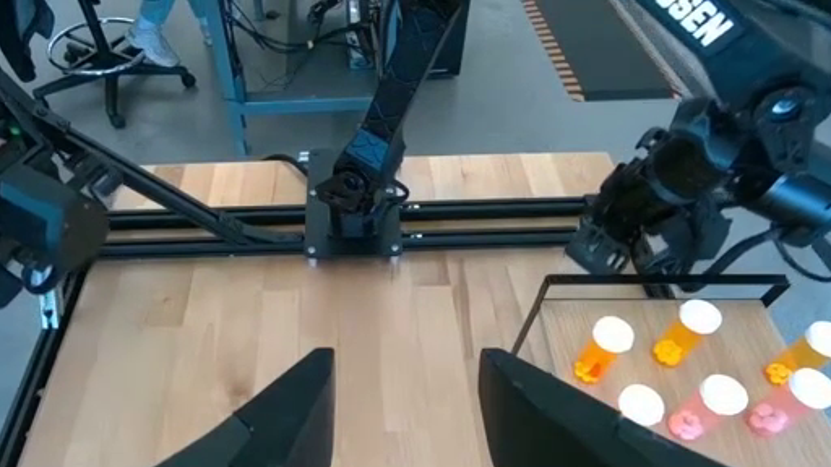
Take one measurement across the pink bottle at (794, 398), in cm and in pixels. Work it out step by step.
Physical size ≈ 6.1 cm
Endpoints: (747, 423), (829, 380)
Size in pixels = √((829 − 747)² + (423 − 380)²) = 93 px
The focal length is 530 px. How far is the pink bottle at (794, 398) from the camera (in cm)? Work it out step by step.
Distance = focal length × physical size ÷ size in pixels = 530 × 6.1 ÷ 93 = 34.8 cm
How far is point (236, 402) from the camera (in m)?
0.574
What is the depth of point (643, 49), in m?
2.660
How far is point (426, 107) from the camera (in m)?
2.347
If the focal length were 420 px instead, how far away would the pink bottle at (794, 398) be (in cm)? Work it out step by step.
Distance = focal length × physical size ÷ size in pixels = 420 × 6.1 ÷ 93 = 27.5 cm
